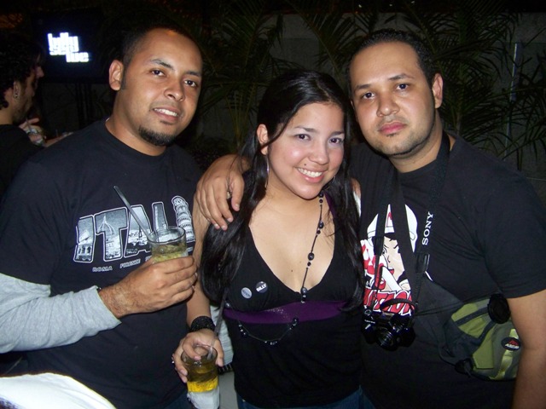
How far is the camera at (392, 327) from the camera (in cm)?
113.0
